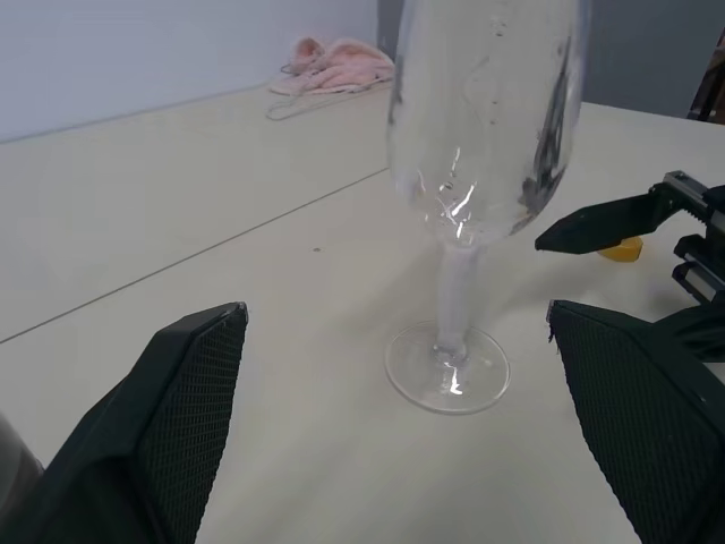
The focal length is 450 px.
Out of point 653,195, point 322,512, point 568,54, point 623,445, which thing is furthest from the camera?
point 653,195

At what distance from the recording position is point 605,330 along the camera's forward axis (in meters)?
0.082

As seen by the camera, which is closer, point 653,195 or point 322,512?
point 322,512

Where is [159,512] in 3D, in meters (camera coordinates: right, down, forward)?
(-0.029, 0.033, 0.061)

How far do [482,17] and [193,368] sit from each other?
11.2cm

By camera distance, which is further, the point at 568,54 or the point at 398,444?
the point at 398,444

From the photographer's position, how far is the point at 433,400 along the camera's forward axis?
22.3cm

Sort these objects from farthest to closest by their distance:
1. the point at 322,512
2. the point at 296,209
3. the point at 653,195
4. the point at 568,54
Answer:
the point at 296,209
the point at 653,195
the point at 322,512
the point at 568,54

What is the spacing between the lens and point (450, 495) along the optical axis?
0.602ft

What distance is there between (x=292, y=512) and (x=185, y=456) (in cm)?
12.9

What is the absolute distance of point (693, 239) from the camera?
0.243 m

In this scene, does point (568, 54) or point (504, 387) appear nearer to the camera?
point (568, 54)

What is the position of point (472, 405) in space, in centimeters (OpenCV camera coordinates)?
(5.3, 6.4, 22.1)

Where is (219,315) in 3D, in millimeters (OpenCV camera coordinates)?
(-29, 8, 89)

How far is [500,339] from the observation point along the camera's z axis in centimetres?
25.8

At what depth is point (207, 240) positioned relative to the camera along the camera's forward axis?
35.2cm

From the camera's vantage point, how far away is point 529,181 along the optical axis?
0.144 metres

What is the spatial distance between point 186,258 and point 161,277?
0.082ft

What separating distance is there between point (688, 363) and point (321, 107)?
0.668 metres

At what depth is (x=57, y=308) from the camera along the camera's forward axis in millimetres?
288

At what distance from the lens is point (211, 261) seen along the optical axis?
12.88 inches

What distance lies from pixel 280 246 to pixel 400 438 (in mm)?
185

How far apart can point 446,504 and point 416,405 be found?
0.051 meters
